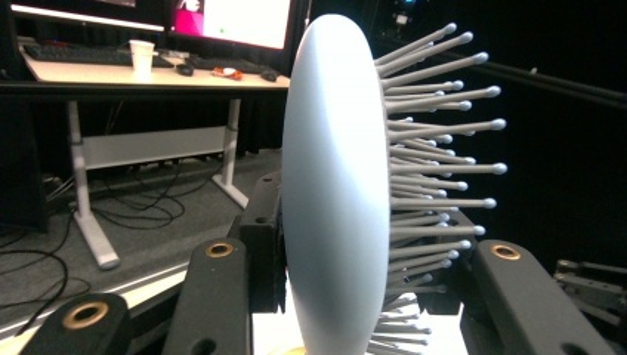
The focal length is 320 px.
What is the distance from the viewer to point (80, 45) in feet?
3.902

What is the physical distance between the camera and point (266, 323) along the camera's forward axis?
1.357 feet

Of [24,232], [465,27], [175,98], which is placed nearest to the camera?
[175,98]

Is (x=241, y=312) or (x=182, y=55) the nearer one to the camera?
(x=241, y=312)

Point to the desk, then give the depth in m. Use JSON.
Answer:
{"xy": [111, 76], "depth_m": 0.953}

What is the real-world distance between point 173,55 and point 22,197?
30.61 inches

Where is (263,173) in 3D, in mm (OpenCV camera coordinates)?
(-342, -27, 2205)

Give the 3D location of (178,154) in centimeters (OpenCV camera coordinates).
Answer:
(-71.1, -12.1, 167.8)

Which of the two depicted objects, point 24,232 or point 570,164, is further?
point 24,232

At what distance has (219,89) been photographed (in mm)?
1089

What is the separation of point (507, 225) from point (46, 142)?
1.923 meters

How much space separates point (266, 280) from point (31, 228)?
1.528 m

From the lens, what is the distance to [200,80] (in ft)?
3.702

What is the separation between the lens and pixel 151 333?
65mm

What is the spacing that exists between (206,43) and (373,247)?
167.4 cm

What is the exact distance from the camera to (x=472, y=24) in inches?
46.22

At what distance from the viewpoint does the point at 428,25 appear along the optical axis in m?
1.286

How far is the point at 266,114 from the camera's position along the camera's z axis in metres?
2.293
